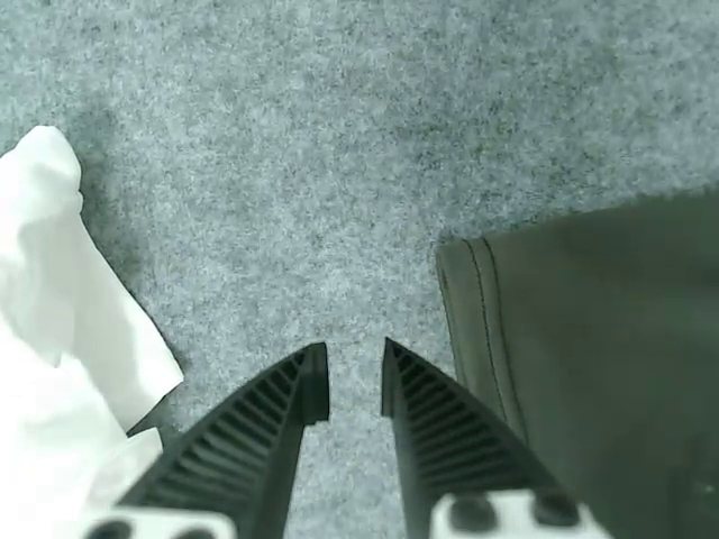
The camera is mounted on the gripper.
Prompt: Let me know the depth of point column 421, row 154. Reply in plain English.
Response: I'd estimate 20.6 cm.

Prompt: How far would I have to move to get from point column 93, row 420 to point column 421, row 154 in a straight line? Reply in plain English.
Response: I get 16.5 cm.

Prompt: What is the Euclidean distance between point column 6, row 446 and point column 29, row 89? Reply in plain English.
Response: Somewhere around 14.4 cm.

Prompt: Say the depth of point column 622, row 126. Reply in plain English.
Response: Somewhere near 20.0 cm.

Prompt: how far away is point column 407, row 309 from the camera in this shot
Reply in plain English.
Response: It's roughly 21.4 cm from the lens.

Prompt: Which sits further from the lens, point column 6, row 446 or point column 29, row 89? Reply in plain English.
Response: The more distant is point column 29, row 89.

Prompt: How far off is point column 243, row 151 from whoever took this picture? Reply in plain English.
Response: Maybe 21.0 cm.

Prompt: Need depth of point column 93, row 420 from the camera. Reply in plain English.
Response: It's about 19.6 cm away.

